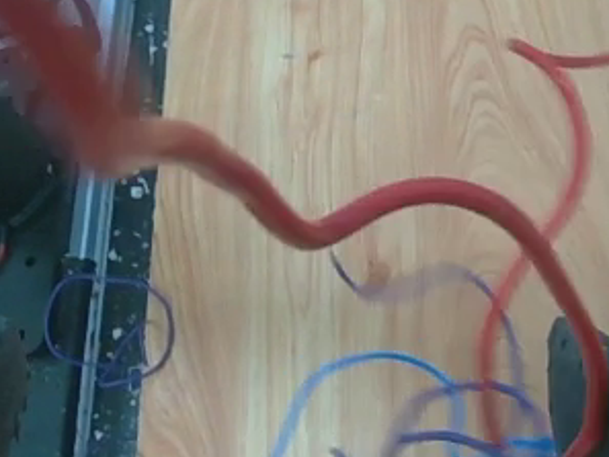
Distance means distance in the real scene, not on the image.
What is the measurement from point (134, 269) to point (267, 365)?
0.310 feet

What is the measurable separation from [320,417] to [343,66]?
7.01 inches

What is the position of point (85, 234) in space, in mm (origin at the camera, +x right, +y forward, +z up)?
(-113, 456, -3)

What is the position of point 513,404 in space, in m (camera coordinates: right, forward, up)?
(0.081, 0.341, -0.069)

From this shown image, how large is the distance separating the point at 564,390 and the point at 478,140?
10.83 inches

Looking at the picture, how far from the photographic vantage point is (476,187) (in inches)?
14.19

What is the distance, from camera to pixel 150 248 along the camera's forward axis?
0.44 metres

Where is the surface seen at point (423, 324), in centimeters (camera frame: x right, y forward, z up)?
(5.0, 36.9, -4.1)

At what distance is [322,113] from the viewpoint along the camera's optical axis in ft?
1.43

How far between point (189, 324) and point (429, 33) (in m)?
0.18

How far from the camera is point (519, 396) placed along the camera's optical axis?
0.34m

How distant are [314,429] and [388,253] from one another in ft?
0.27

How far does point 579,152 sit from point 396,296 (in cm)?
10.0

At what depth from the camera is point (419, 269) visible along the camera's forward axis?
0.38m

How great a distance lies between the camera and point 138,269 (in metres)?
0.44

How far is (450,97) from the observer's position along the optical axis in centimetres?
41.3

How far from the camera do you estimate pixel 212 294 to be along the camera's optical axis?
0.41 metres

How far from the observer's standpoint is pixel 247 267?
16.30 inches
